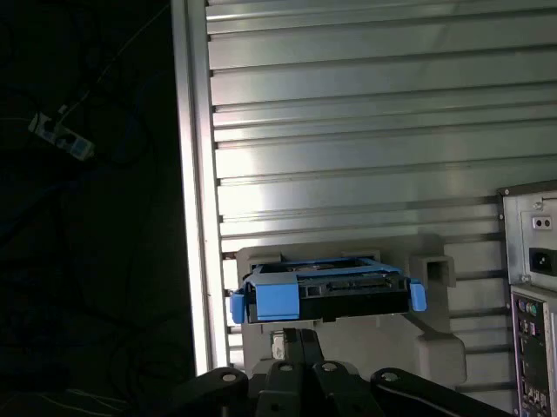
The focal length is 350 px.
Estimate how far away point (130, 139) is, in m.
1.21
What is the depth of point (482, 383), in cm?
36.2
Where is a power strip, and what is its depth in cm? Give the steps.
Position in the image: (62, 137)
Opposite edges: (31, 119), (93, 155)
Size in pixels = sqrt((93 - 31)^2 + (155 - 119)^2) = 72 px
Physical size: about 25.8 cm
Depth = focal length * physical size / size in pixels = 350 * 25.8 / 72 = 125.4 cm
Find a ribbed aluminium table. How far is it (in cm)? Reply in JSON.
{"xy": [347, 130], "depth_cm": 37.1}
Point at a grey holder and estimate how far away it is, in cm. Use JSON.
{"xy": [434, 348], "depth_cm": 22.0}
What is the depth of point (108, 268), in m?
1.20
